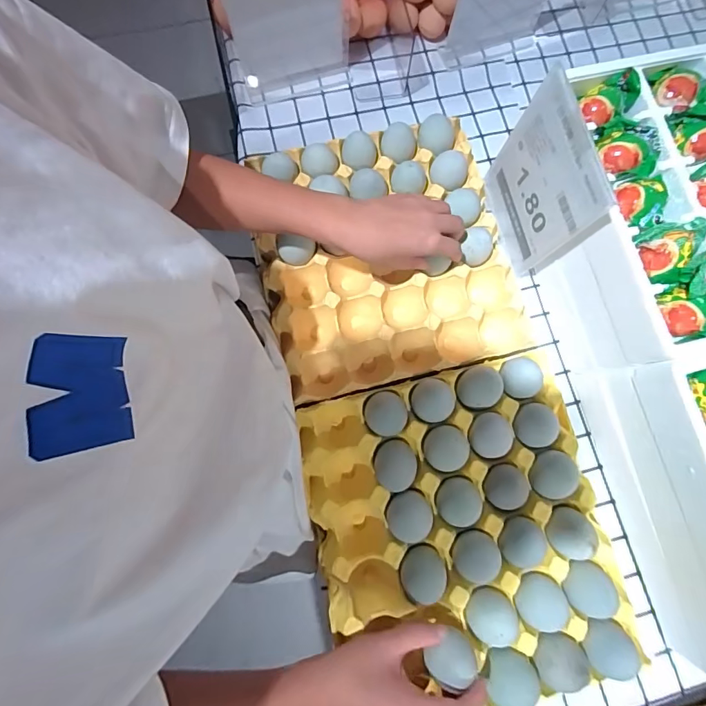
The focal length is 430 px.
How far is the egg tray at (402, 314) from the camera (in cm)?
49.9
